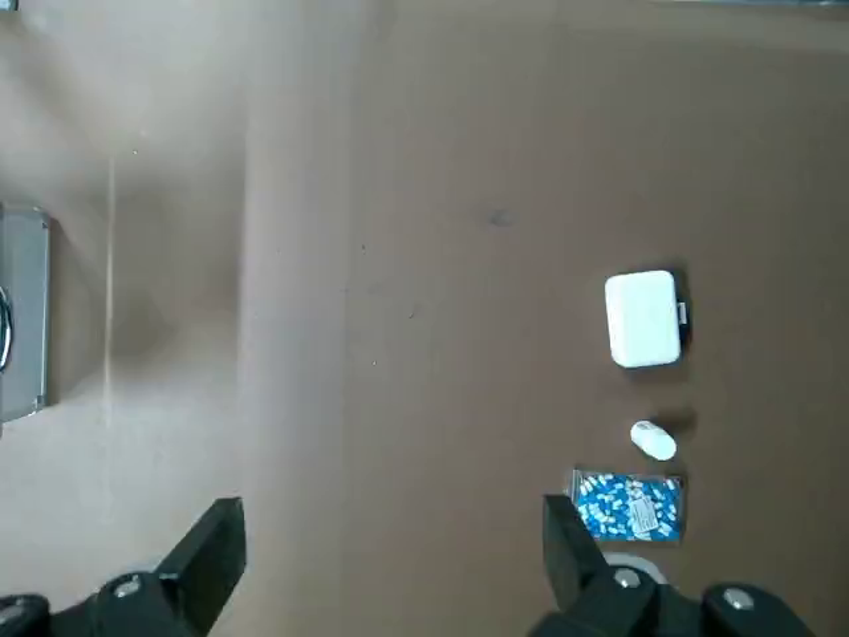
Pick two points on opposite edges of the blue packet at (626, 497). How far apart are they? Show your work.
True span ≈ 8.3 cm
Endpoints: (624, 540), (628, 474)
Span in the image = √((628 - 624)² + (540 - 474)²) = 66 px
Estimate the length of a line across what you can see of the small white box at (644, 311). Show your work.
True span ≈ 10.9 cm
Endpoints: (640, 272), (650, 366)
Span in the image = √((650 - 640)² + (366 - 272)²) = 95 px
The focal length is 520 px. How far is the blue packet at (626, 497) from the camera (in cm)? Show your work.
Distance = focal length · true span / span in the image = 520 · 8.3 / 66 = 65.4 cm
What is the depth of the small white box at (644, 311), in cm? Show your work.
Distance = focal length · true span / span in the image = 520 · 10.9 / 95 = 59.7 cm
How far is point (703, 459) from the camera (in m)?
0.633
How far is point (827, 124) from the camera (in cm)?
60.6
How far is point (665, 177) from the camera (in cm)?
61.2
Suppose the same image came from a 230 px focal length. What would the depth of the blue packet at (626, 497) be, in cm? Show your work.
Distance = focal length · true span / span in the image = 230 · 8.3 / 66 = 28.9 cm
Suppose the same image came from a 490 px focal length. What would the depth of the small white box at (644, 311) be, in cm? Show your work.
Distance = focal length · true span / span in the image = 490 · 10.9 / 95 = 56.2 cm
